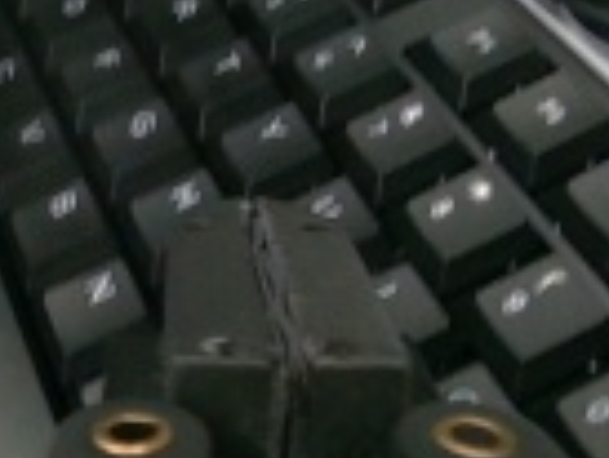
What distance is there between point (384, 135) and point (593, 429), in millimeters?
57 millimeters
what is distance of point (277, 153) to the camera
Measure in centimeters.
16.5 centimeters
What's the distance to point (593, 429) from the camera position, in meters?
0.133 meters
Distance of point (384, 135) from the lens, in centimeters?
16.4 centimeters
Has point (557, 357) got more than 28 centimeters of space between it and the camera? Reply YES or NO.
NO
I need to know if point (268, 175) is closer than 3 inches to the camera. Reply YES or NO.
NO
